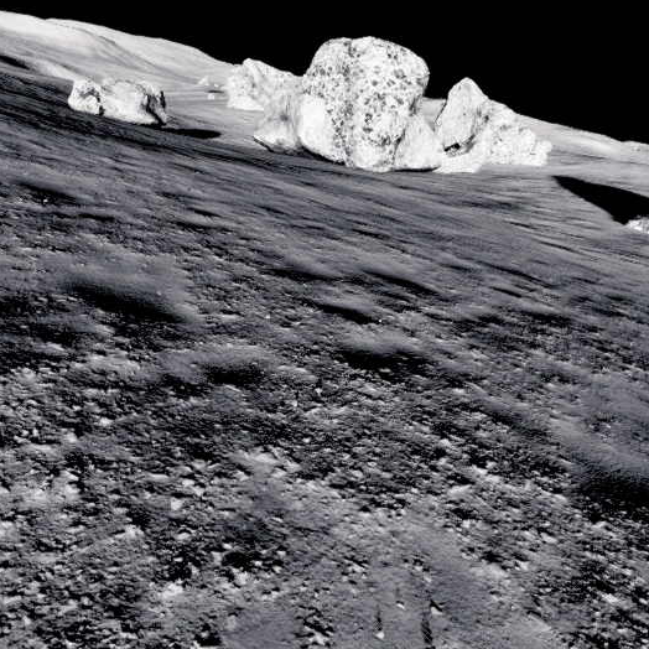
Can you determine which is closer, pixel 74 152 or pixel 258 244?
pixel 258 244

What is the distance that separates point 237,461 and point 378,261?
5.39 m

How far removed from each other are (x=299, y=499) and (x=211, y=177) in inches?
408

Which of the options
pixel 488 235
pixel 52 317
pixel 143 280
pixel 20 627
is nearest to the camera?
pixel 20 627

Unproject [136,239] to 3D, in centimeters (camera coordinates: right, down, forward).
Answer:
(-250, -113, 522)

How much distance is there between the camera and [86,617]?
1.46 meters

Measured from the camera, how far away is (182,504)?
1.97 metres

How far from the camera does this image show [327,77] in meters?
25.6

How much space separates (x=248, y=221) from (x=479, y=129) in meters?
41.1

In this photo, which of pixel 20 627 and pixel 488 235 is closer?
pixel 20 627

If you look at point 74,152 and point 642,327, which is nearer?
point 642,327

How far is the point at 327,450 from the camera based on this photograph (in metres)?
2.59

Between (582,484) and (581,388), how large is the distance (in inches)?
73.5

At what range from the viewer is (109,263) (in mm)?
4364

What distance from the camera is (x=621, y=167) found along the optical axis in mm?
38665

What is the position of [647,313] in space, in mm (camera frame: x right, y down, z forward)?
(6856, -217, 8662)

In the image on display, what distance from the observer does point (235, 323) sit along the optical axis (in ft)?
12.6

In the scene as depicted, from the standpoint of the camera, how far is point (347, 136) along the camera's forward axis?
26.1 metres

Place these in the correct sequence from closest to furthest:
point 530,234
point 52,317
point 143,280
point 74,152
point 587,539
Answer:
point 587,539 < point 52,317 < point 143,280 < point 74,152 < point 530,234

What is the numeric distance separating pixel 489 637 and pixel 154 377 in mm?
2453

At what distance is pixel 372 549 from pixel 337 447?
2.34 ft

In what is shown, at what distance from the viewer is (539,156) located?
125 ft

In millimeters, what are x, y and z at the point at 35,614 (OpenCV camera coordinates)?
(-1085, 1088, 1428)
